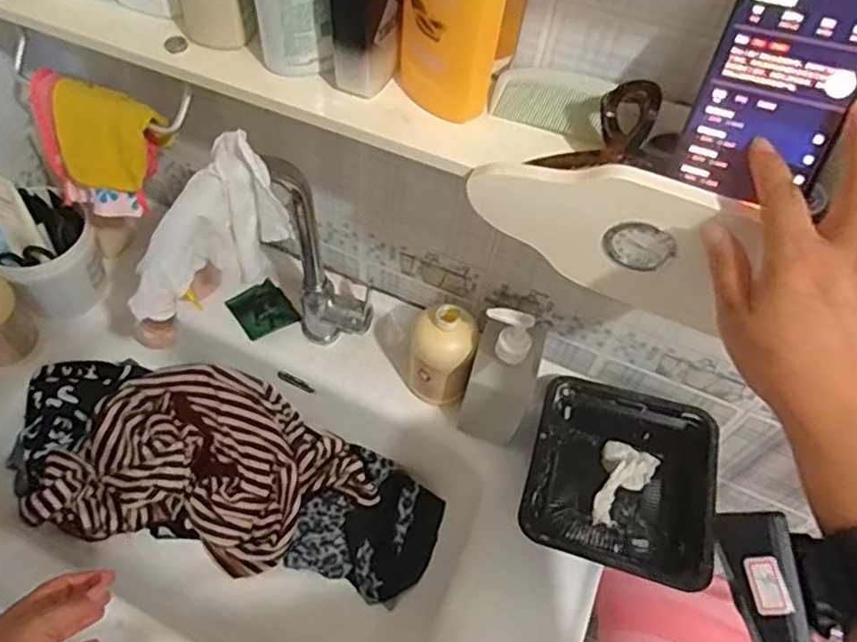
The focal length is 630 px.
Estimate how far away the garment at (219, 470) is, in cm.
79.8
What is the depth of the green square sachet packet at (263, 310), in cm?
82.1
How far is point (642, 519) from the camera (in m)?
0.627
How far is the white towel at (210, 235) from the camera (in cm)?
54.4
